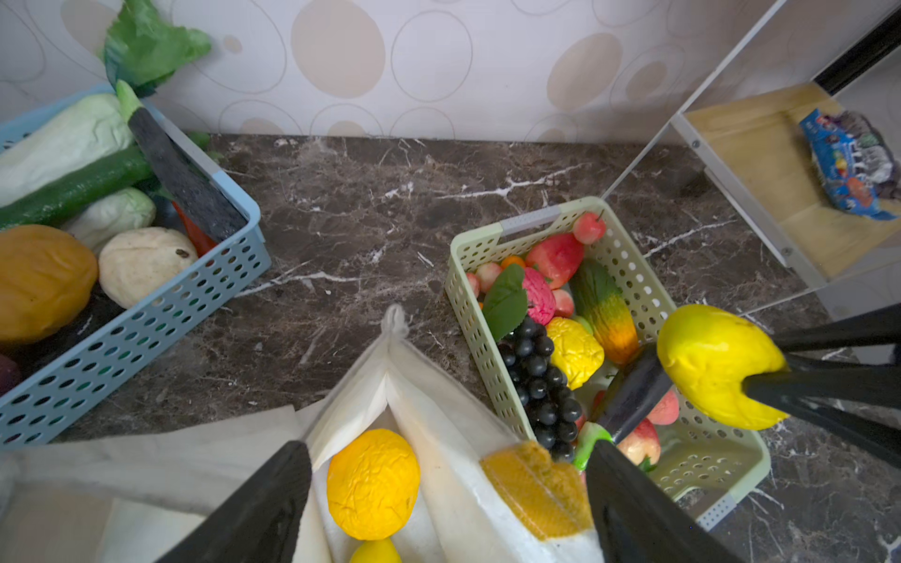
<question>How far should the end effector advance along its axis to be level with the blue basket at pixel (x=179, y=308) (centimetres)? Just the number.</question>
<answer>17.6</answer>
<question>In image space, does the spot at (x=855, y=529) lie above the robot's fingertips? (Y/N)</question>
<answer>N.</answer>
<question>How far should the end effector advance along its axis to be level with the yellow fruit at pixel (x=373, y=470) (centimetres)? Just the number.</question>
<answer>9.0</answer>
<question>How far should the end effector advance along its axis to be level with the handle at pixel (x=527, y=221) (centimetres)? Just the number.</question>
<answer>26.6</answer>
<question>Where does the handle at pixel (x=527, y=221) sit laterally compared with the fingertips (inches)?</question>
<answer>right: 3.5</answer>
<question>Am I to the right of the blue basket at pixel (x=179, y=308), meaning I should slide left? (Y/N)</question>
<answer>Y.</answer>
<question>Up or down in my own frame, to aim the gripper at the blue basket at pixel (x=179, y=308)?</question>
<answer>down</answer>
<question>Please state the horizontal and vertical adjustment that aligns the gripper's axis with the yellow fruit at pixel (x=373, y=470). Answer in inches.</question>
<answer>left: 2.1, down: 5.3</answer>
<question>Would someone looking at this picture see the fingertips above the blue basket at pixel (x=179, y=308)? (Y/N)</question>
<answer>N.</answer>
